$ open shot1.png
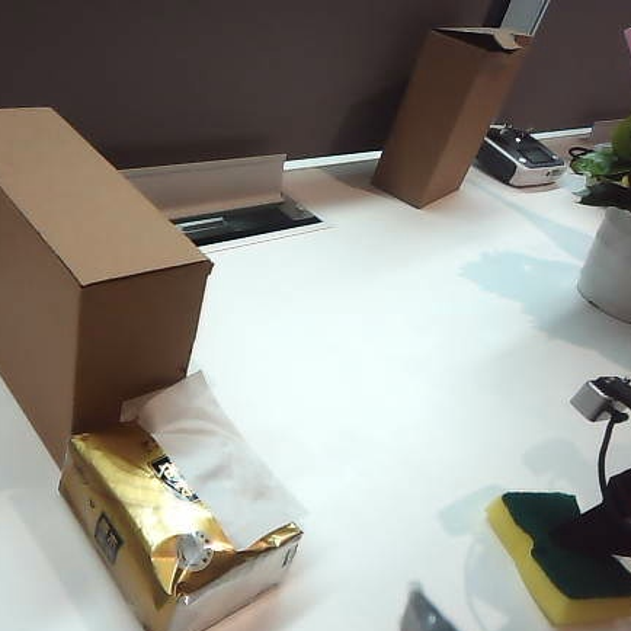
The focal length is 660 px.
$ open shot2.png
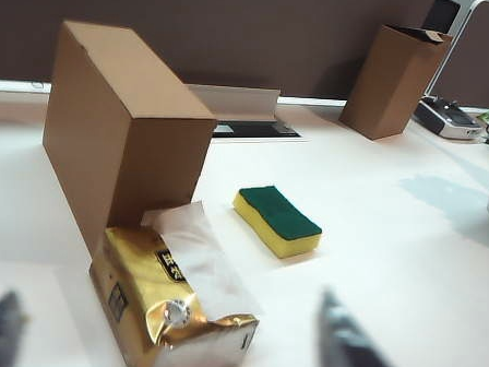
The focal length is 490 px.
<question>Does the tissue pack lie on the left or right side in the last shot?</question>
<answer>left</answer>
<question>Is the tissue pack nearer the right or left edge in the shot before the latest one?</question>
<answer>left</answer>
